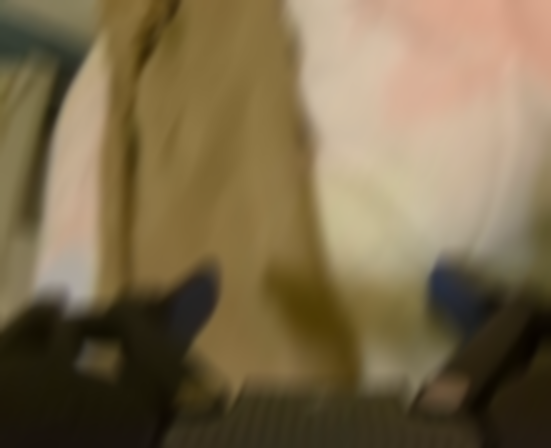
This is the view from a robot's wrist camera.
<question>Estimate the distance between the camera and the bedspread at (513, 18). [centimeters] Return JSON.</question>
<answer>{"value_cm": 13.2}</answer>
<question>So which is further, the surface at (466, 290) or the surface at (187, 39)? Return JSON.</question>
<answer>{"value": "surface at (187, 39)"}</answer>
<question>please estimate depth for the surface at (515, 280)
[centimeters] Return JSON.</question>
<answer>{"value_cm": 12.5}</answer>
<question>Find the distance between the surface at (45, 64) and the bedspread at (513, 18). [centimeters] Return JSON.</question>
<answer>{"value_cm": 195.0}</answer>
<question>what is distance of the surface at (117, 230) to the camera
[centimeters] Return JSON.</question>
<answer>{"value_cm": 34.1}</answer>
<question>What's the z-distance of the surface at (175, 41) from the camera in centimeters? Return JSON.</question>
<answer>{"value_cm": 33.5}</answer>
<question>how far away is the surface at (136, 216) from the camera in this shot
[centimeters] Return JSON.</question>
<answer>{"value_cm": 32.6}</answer>
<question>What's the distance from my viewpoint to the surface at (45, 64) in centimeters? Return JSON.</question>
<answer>{"value_cm": 159.7}</answer>
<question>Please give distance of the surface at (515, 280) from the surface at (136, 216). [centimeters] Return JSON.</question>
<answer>{"value_cm": 27.8}</answer>
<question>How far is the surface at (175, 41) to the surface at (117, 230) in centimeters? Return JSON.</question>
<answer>{"value_cm": 16.9}</answer>
